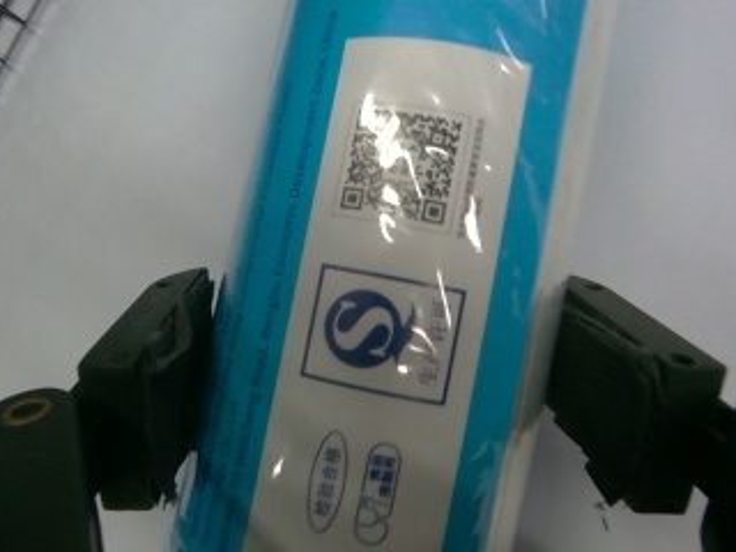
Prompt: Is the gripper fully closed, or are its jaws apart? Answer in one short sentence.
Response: The gripper is open, with its jaws apart on either side of a package.

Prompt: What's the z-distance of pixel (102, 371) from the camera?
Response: 6.2 cm.

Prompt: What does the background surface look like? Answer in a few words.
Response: A plain, pale greyish-white surface

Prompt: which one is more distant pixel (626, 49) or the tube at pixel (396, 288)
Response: Pixel (626, 49).

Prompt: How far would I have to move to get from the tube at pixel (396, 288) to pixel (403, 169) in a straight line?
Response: 1.7 cm.

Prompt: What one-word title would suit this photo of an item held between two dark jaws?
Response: Package

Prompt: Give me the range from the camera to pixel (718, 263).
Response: 10.9 cm.

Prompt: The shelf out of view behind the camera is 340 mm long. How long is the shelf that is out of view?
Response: 340 mm

